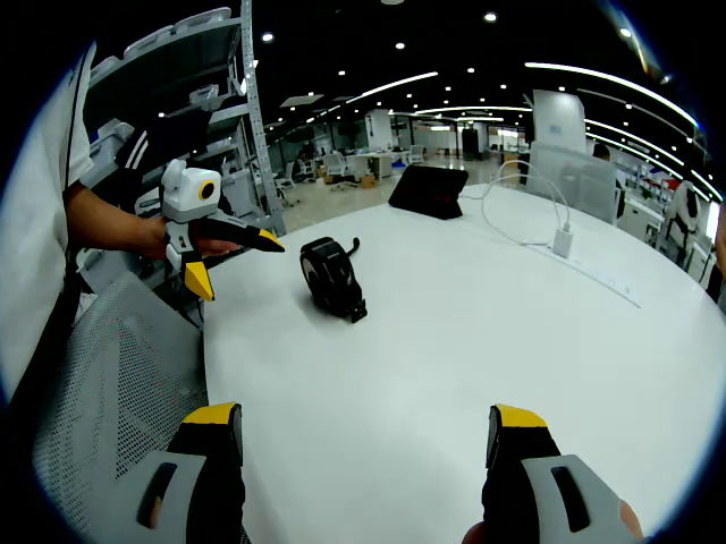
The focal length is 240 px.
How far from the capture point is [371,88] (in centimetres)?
407.7

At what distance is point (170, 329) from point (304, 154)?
5841mm

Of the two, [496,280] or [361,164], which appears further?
[361,164]

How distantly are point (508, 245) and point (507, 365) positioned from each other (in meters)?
0.292

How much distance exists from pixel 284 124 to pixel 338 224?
5.983 metres

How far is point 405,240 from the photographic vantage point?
0.457 meters

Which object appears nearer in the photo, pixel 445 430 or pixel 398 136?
pixel 445 430

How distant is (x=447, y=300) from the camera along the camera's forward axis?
0.295m

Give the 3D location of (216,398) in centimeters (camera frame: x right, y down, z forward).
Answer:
(-16.4, 12.1, 20.4)

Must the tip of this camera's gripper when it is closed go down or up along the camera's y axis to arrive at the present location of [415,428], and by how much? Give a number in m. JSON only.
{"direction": "down", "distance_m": 0.052}

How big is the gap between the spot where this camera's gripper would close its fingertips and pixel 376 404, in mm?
78

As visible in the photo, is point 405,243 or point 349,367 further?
point 405,243

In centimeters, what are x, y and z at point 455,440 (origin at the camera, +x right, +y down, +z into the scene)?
(7.0, 12.0, 15.2)

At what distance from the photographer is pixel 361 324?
281 millimetres

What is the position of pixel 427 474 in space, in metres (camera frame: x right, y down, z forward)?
(0.044, 0.137, 0.133)

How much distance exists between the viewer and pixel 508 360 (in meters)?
0.204

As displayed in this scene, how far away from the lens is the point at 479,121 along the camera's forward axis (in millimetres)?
4443

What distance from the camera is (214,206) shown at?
10.55 inches

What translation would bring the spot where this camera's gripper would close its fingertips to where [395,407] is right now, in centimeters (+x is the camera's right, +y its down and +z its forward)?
(2.0, 4.1, 6.1)

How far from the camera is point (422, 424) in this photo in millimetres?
170

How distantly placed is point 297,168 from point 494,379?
231.48 inches

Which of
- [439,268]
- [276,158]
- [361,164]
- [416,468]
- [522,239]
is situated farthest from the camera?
[276,158]

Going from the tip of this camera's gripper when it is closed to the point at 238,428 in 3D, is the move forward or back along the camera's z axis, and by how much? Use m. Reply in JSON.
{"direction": "back", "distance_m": 0.038}

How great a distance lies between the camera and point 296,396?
206 millimetres

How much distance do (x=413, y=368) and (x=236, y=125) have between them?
139.9 centimetres

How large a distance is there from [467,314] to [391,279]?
0.127m

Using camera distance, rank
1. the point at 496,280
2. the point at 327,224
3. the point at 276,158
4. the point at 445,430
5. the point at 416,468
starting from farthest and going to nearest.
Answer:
the point at 276,158 > the point at 327,224 > the point at 496,280 > the point at 445,430 > the point at 416,468
